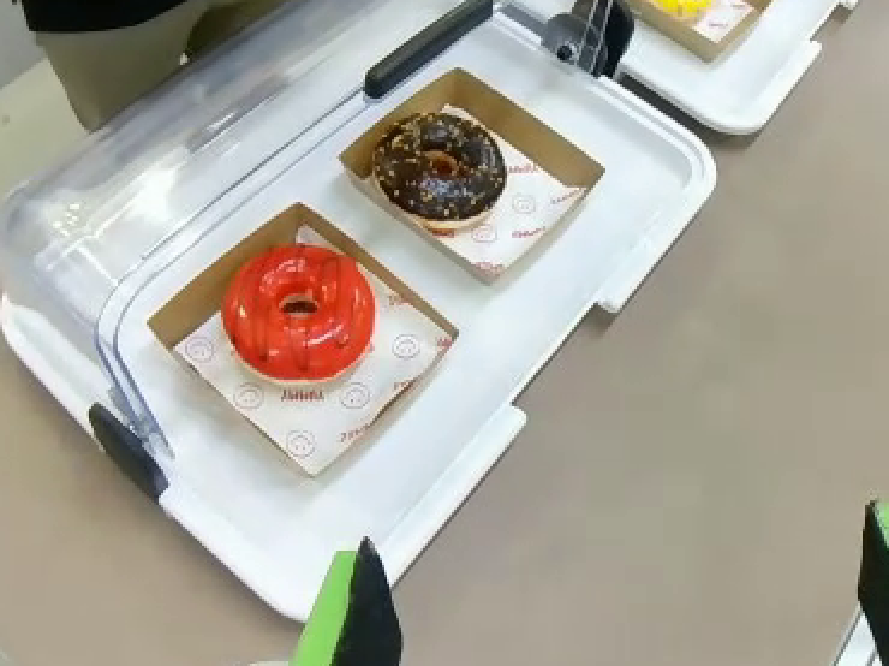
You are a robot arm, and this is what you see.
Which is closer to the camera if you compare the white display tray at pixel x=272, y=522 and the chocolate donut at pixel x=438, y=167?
Going with the white display tray.
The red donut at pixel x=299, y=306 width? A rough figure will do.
9 cm
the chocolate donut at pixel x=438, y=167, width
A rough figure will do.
My estimate is 9 cm.
